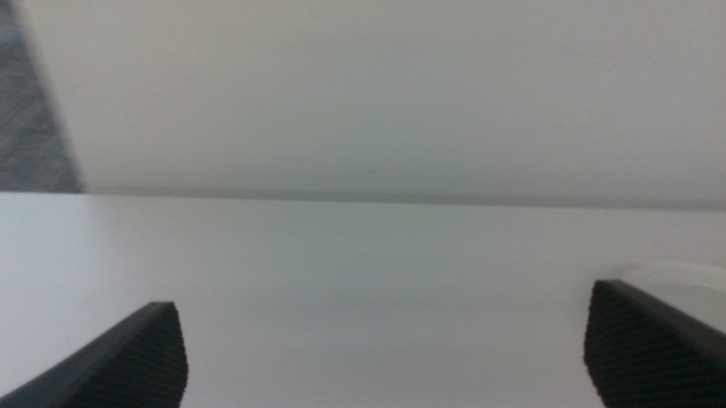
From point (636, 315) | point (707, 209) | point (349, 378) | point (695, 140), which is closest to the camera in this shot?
point (636, 315)

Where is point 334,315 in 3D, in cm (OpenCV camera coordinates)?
(-2.4, 9.4, 43.6)

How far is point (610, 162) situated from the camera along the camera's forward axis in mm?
621

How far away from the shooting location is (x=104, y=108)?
56.3 centimetres

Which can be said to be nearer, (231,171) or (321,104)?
(321,104)

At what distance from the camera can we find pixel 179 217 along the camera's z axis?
54.4 centimetres

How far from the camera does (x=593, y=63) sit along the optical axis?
549 millimetres

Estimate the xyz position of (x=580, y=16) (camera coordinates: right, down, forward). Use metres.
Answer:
(0.219, -0.189, 0.521)

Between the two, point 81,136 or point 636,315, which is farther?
point 81,136

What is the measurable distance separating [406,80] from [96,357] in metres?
0.499

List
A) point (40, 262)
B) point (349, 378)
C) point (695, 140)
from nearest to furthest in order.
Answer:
1. point (349, 378)
2. point (40, 262)
3. point (695, 140)

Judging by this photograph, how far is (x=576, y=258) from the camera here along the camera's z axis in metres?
0.520

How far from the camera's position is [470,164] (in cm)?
61.7

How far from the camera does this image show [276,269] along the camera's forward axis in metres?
0.482

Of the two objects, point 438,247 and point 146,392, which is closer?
point 146,392

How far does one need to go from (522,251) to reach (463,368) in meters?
0.170

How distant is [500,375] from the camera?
0.397 m

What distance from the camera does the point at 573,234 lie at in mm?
552

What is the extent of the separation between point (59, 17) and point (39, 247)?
0.733 feet

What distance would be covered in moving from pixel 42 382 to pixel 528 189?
0.615m

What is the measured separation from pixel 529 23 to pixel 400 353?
0.351m

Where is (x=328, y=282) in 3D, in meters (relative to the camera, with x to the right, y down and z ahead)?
(-0.031, 0.071, 0.471)

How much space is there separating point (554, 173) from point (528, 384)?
12.33 inches
